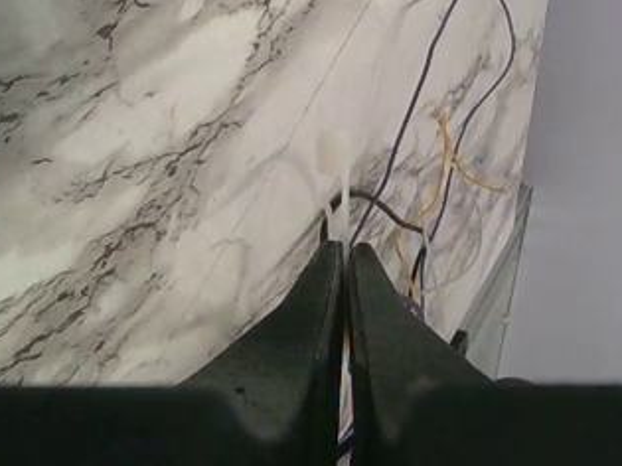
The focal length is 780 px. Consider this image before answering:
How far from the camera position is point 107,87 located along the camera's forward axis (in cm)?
16.5

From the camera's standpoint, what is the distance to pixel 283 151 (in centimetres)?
24.6

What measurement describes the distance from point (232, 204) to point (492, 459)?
0.198m

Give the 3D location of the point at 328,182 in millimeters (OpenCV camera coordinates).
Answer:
(7, -19, 286)

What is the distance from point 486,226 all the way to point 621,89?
204mm

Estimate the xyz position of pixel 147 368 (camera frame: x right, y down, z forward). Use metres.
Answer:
(-0.043, 0.035, 0.211)

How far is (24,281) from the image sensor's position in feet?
0.527

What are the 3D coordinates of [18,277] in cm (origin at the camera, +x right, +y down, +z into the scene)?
(-5.8, 0.9, 15.9)

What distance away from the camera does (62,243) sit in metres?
0.168

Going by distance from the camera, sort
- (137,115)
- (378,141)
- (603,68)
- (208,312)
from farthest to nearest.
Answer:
(603,68), (378,141), (208,312), (137,115)

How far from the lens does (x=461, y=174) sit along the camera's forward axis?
0.458 meters

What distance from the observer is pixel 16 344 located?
0.538ft

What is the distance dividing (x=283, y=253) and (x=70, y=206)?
4.36 inches

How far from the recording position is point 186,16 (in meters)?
0.182

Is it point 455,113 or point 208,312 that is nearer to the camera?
point 208,312

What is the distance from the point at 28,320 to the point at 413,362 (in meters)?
0.104

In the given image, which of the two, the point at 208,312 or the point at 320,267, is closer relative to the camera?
the point at 320,267

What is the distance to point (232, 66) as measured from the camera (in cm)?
20.6

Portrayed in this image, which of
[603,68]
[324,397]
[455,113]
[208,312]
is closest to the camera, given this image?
[324,397]

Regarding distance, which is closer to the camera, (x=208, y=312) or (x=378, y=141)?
(x=208, y=312)

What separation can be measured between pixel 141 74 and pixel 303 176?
0.327ft

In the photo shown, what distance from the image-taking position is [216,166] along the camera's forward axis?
213 millimetres

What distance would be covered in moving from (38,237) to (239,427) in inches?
5.12
